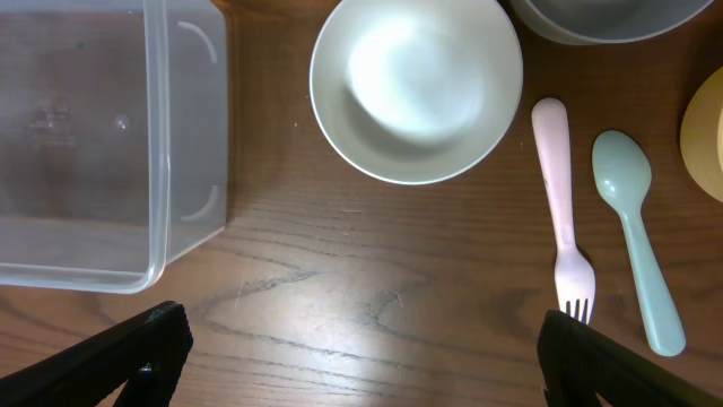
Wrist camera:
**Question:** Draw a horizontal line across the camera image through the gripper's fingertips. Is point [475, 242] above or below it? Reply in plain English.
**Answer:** Point [475, 242] appears above the gripper's fingertips in the camera image.

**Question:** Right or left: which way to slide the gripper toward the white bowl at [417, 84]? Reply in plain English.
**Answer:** Compared with the jaws, the white bowl at [417, 84] is off to the right.

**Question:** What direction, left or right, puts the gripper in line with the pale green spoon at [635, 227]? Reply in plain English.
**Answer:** The pale green spoon at [635, 227] is positioned to the gripper's right.

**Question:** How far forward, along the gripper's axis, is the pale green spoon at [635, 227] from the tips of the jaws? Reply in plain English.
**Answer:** Looking down the gripper's axis, the fingertips are behind the pale green spoon at [635, 227] by 14.3 centimetres.

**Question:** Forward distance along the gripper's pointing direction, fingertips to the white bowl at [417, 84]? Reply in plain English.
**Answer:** The forward distance from the fingertips along the gripper's pointing direction to the white bowl at [417, 84] is 18.8 centimetres.

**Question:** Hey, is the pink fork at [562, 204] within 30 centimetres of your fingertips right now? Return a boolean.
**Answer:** True

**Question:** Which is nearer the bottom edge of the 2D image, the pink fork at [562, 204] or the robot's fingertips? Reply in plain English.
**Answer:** The robot's fingertips are nearer the bottom of the 2D image than the pink fork at [562, 204].

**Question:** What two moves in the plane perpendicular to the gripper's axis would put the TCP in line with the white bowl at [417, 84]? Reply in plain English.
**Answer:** To line the gripper up with the white bowl at [417, 84] in its own frame, it should move 3.9 centimetres right and 4.1 centimetres up.

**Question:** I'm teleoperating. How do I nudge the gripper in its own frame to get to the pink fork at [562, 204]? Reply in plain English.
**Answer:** The TCP reaches the pink fork at [562, 204] after a tool-frame translation of 13.6 centimetres right, 3.2 centimetres down and 15.2 centimetres forward.

